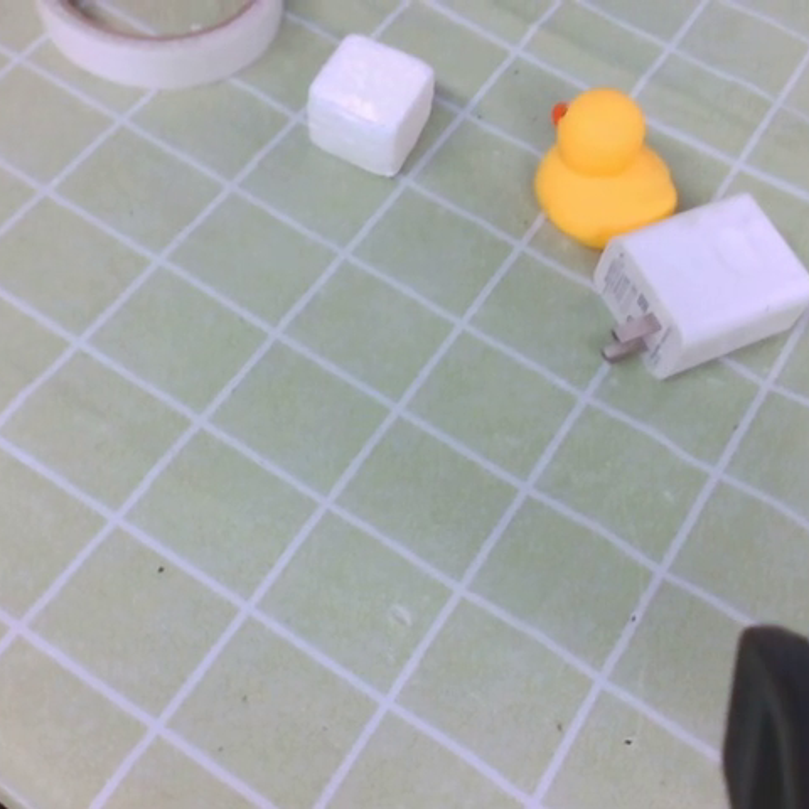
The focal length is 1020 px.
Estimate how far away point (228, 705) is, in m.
0.29
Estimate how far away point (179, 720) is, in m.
0.29
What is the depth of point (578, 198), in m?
0.37
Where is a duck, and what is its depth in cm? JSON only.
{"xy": [604, 167], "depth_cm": 35.8}
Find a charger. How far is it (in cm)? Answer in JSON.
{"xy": [707, 283], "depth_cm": 34.1}
